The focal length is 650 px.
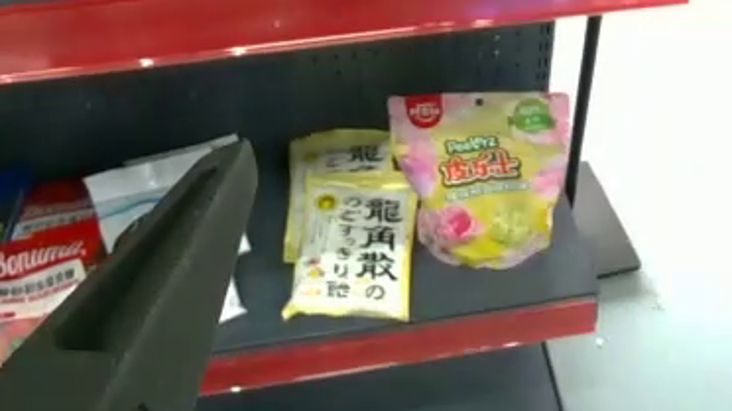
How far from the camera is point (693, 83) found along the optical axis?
1.659 meters

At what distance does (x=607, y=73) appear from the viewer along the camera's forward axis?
1.710m

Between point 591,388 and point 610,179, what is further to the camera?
point 610,179

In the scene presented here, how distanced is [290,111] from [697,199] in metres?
1.055

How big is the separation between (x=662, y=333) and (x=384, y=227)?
80.4 cm

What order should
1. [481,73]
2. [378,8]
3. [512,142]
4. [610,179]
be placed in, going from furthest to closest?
[610,179] > [481,73] > [512,142] > [378,8]

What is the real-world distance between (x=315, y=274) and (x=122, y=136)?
349 mm

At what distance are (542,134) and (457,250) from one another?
0.174 m

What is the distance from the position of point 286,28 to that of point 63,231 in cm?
53.1

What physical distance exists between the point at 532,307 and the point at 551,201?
0.395ft

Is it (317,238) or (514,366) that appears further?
(514,366)

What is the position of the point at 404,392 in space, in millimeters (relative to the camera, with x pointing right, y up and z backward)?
(65, -314, -1098)

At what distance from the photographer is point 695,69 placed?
168.5 centimetres

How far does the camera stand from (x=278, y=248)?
0.784 meters

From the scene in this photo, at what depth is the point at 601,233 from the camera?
1395 mm

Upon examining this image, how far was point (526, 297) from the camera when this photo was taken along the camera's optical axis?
0.712 metres

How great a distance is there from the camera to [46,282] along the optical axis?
75.2cm

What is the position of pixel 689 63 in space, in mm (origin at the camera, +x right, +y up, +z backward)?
(900, 395, -1702)

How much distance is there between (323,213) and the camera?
0.778 metres

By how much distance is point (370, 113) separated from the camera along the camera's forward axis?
885 mm

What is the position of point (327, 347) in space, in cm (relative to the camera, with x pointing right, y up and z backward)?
(-4.0, -15.3, -71.4)

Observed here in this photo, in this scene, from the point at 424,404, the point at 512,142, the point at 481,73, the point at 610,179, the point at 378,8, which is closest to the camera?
the point at 378,8

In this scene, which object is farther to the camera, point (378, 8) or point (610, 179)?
point (610, 179)
